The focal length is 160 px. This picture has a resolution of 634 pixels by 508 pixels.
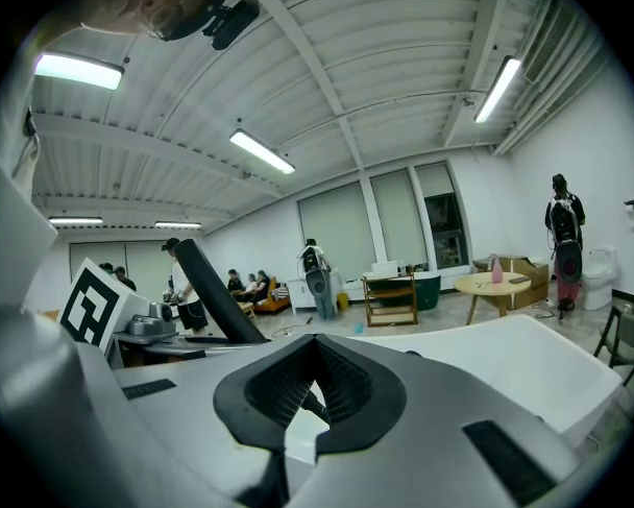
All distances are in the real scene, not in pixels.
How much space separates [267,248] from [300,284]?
1.450 m

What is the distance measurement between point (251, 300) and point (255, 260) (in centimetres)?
119.2

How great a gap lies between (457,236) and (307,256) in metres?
2.893

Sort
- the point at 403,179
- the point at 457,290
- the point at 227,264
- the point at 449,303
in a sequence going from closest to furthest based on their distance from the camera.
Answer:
the point at 449,303
the point at 457,290
the point at 403,179
the point at 227,264

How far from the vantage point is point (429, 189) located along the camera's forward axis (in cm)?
259.5

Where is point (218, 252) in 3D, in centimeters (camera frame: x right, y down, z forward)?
(-314.9, -4.3, 459.5)

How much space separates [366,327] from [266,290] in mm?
2368

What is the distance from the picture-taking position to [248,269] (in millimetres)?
4134

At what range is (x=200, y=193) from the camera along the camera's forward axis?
2758mm

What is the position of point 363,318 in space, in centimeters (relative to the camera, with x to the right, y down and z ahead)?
(72.5, 101.3, 231.0)

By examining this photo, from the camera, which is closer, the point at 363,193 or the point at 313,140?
the point at 313,140

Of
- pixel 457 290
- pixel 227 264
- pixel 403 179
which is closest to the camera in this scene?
pixel 457 290

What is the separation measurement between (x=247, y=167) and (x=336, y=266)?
101.21 inches

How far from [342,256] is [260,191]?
2357 mm

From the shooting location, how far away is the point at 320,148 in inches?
91.71

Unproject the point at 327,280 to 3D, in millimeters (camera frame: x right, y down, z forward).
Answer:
(173, 415, 2480)

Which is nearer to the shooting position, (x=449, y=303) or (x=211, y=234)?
(x=449, y=303)

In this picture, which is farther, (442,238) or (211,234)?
(211,234)

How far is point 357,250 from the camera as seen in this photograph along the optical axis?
320.0cm

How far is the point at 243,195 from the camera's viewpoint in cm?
337.7

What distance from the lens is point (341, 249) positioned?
331.0 cm

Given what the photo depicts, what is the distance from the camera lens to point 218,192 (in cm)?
293.7

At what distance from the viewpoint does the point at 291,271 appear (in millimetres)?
3655
